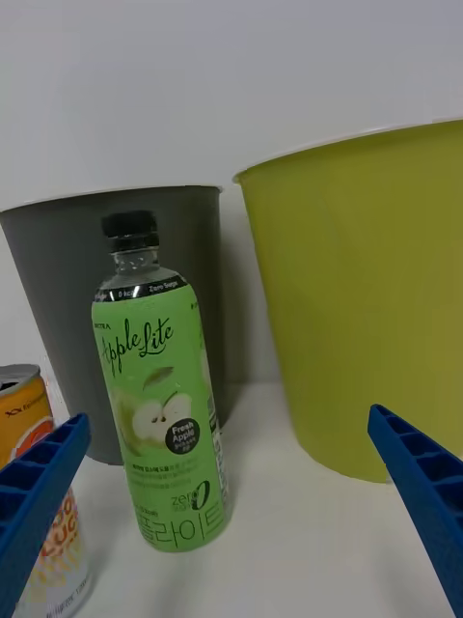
- Suppose a life-size photo of the green-labelled bottle @ (149,333) is scaled to the real-world size of the black cap @ (130,230). Does it get reduced?
- yes
- If a gradient fades the image to black at its top edge, which of the black cap @ (130,230) or the green-labelled bottle @ (149,333) would be dimmed more?
- the black cap
- If someone assumed the green-labelled bottle @ (149,333) was exactly as large as the black cap @ (130,230), would they underestimate or overestimate the size of the green-labelled bottle @ (149,333)?
- underestimate
